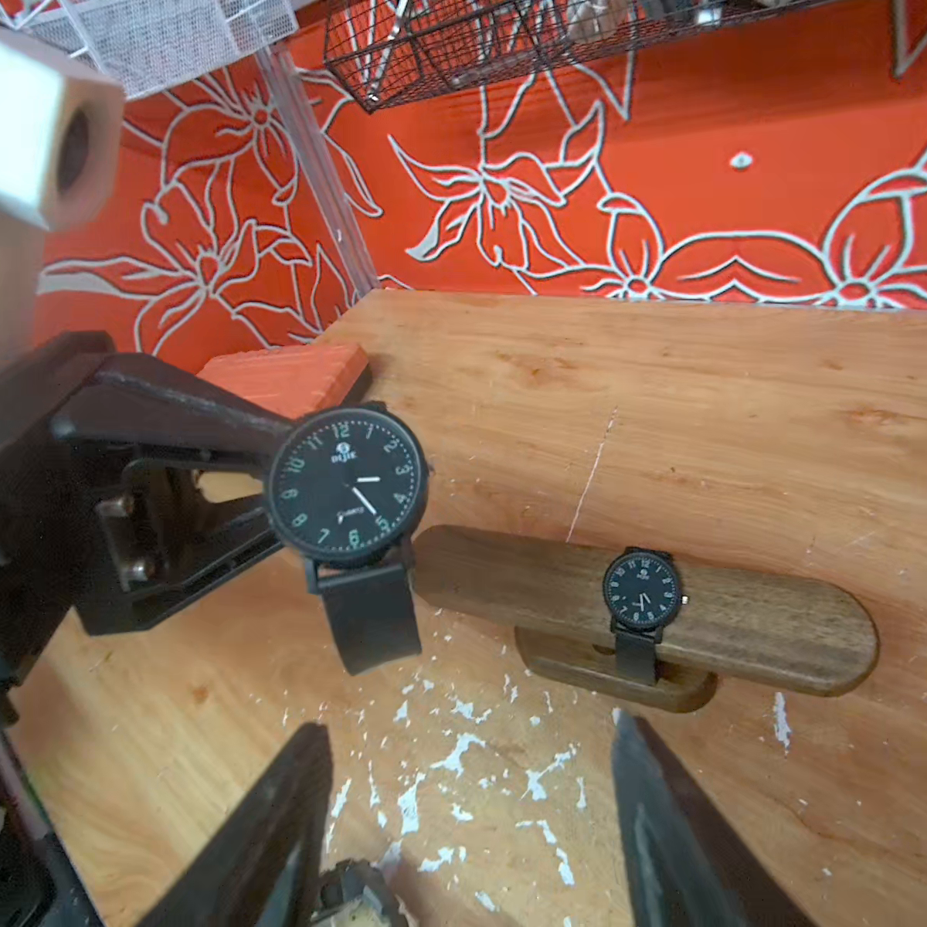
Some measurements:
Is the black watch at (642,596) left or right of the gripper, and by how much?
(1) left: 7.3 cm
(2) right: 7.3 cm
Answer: (2) right: 7.3 cm
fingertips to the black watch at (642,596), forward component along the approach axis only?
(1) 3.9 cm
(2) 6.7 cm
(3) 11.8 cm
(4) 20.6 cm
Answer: (3) 11.8 cm
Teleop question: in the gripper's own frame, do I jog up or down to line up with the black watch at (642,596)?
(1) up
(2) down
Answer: (2) down
